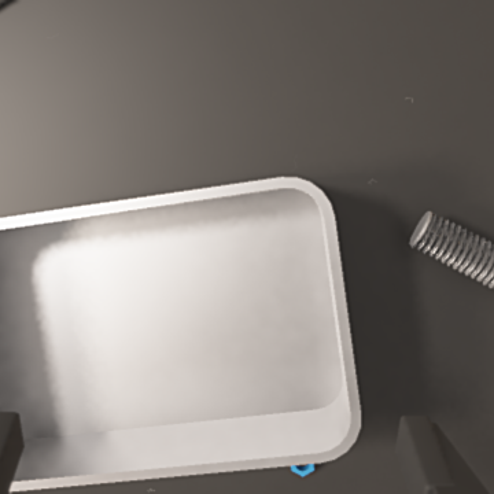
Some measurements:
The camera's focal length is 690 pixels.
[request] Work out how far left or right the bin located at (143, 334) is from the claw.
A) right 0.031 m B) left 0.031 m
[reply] B)
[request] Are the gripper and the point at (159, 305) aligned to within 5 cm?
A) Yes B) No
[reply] B)
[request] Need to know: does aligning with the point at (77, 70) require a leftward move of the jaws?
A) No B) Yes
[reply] B)
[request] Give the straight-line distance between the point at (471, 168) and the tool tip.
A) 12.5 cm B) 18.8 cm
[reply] B)
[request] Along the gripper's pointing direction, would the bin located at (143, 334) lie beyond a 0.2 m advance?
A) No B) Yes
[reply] A)
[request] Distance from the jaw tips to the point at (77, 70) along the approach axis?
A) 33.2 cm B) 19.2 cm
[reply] B)
